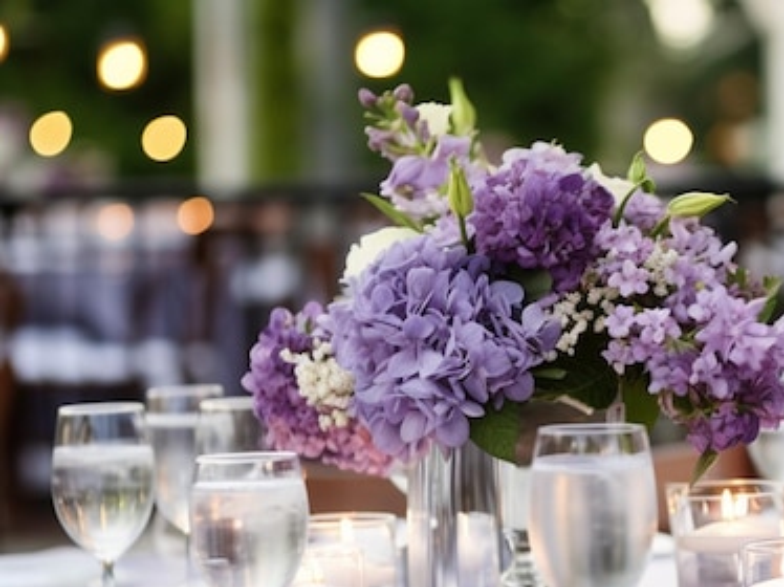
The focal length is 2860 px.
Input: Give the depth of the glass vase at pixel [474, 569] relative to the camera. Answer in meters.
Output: Looks like 1.93 m.
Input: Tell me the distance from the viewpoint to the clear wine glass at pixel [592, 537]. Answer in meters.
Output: Roughly 1.63 m.
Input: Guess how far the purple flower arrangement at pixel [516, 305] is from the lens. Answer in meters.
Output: Maybe 1.86 m.
